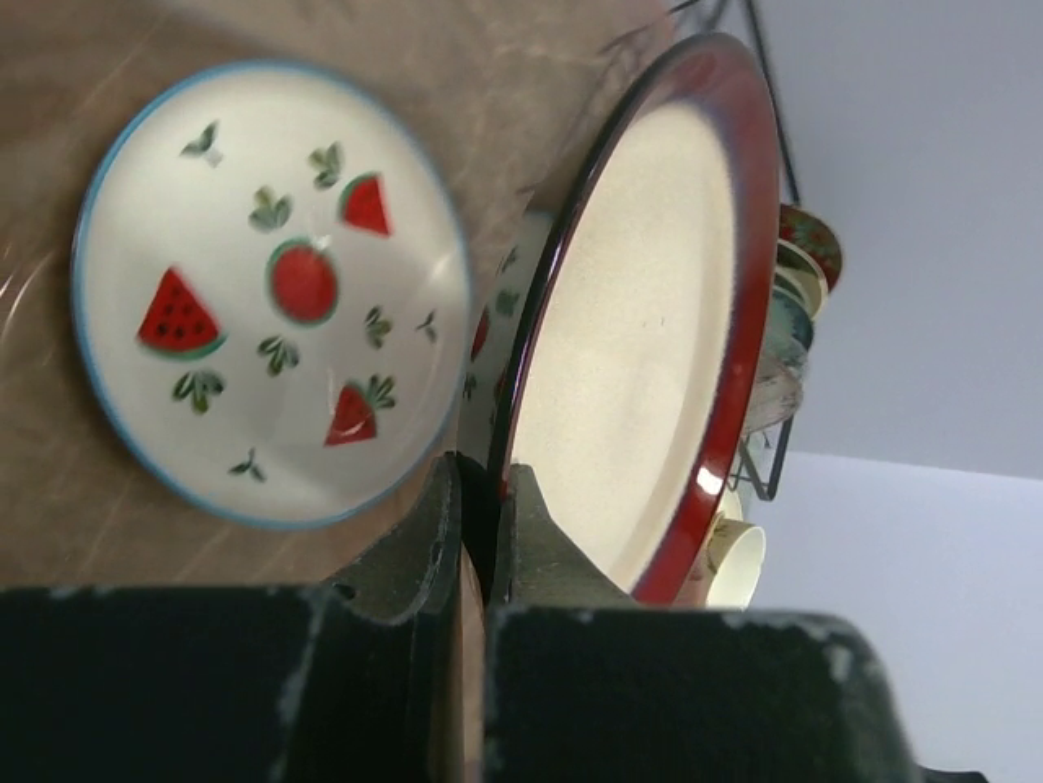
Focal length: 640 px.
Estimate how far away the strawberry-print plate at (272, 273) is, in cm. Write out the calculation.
Actual size ≈ 20.3 cm
Opposite edges: (271, 62), (271, 526)
Size in pixels = 526 - 62 = 464 px
Depth = focal length * actual size / size in pixels = 640 * 20.3 / 464 = 28.0 cm
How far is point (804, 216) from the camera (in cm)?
57.7
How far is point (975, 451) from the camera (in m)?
0.857
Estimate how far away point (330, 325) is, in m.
0.314
